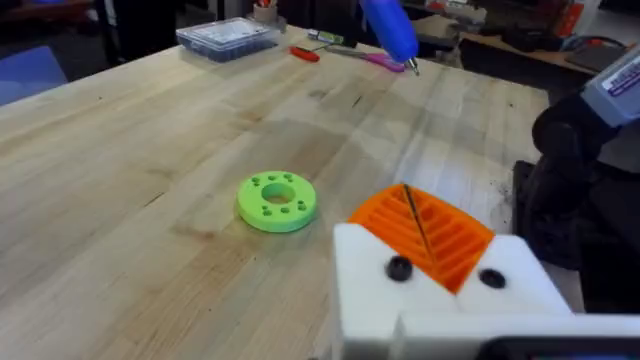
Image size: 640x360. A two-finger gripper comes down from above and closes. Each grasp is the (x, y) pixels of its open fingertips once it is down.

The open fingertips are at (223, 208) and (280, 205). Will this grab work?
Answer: Yes

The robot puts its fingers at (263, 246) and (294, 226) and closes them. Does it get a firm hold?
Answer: No

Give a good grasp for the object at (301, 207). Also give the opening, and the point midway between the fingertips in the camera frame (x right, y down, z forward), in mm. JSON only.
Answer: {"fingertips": [[264, 242], [279, 202]], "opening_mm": 65, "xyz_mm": [-49, 41, 395]}

